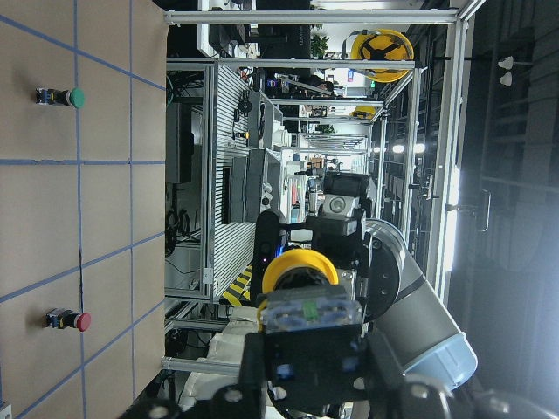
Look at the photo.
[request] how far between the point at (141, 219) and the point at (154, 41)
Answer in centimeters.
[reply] 50.9 centimeters
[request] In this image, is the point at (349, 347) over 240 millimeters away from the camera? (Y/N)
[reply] N
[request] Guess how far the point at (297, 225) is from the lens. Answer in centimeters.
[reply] 34.4 centimeters
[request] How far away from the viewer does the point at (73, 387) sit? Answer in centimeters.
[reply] 90.8 centimeters
